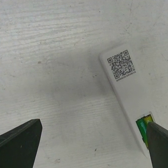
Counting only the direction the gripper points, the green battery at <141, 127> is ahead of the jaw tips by 52 mm.
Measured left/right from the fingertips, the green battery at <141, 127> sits 57 mm to the right.
